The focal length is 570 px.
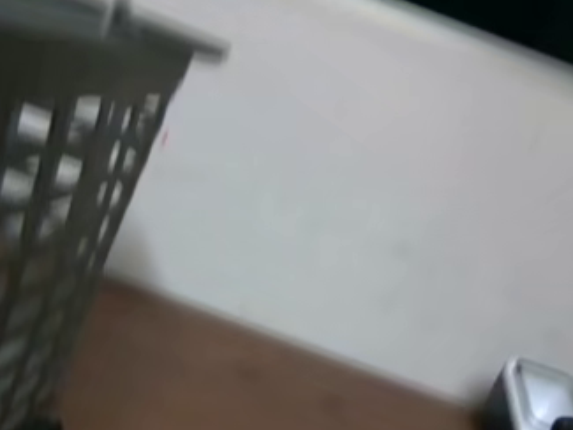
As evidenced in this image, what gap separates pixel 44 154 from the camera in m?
0.215

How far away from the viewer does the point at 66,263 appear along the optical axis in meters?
0.286

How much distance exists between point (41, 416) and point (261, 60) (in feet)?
1.223

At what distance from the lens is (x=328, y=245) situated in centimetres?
60.6

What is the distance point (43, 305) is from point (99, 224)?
5.0 cm

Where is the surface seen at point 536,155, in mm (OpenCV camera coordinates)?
(250, -59, 568)

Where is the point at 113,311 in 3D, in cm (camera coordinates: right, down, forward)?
(-17.8, 10.0, 59.0)

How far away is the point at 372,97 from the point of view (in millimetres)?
572

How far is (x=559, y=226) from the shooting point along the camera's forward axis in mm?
579

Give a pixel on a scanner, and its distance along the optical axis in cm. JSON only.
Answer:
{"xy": [535, 425], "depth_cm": 50.7}

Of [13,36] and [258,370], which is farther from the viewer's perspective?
[258,370]

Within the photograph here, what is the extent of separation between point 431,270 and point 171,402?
296 millimetres

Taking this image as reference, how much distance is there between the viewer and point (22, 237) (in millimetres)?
229

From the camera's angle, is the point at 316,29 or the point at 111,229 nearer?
the point at 111,229

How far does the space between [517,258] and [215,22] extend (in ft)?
1.274

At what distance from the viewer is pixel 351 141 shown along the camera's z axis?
58.2 cm

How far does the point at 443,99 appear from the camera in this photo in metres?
0.565

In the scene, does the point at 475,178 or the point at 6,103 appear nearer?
the point at 6,103
